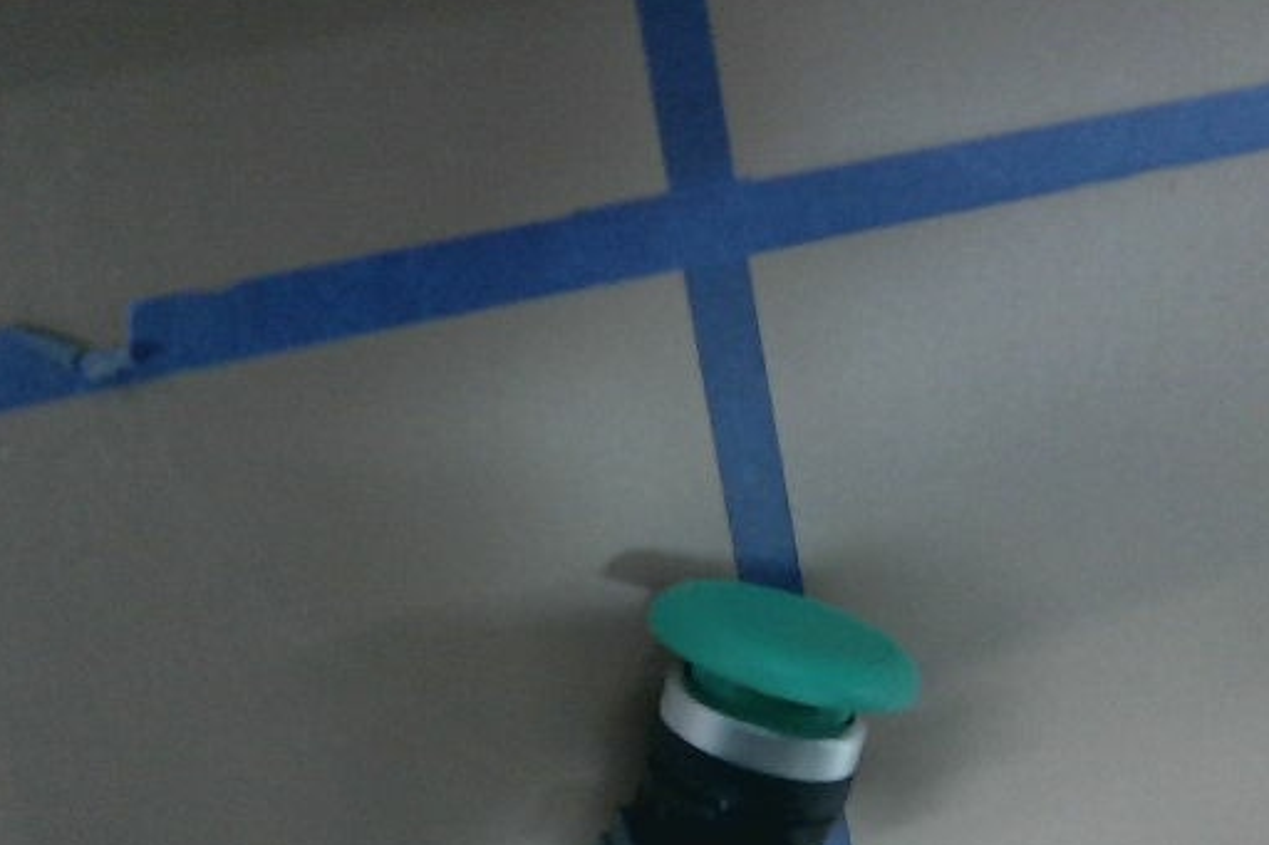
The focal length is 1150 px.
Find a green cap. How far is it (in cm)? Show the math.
Pixel: (779, 660)
Opposite edges: (651, 617), (909, 703)
Size in pixels = sqrt((909 - 651)^2 + (703 - 617)^2) = 272 px
True size ≈ 3.8 cm
Distance = focal length * true size / size in pixels = 1150 * 3.8 / 272 = 16.1 cm
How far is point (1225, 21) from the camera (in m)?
0.178
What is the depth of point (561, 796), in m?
0.182
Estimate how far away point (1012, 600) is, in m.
0.193
